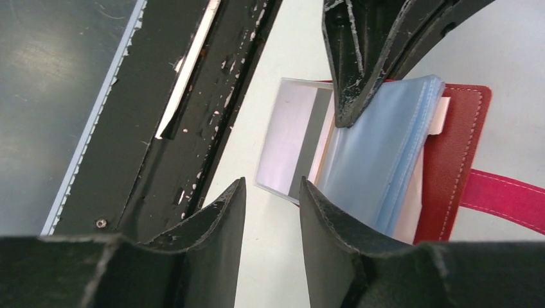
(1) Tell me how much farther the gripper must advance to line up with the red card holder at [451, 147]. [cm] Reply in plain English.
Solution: Around 1.1 cm forward.
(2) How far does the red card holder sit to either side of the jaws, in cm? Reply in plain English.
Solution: From here, 9.3 cm right.
